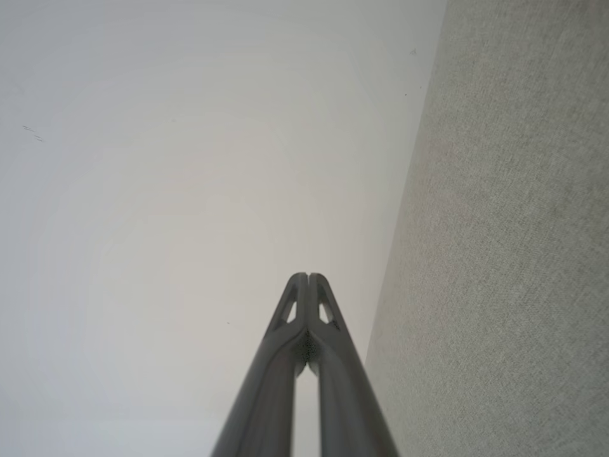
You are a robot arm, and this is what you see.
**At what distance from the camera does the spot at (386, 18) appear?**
The depth of the spot at (386, 18) is 49.2 cm.

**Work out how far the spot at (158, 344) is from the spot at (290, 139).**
The vector from the spot at (158, 344) to the spot at (290, 139) has a length of 52.8 cm.

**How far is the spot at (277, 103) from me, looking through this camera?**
The depth of the spot at (277, 103) is 51.8 cm.

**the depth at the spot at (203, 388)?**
The distance from the camera to the spot at (203, 388) is 76.6 cm.

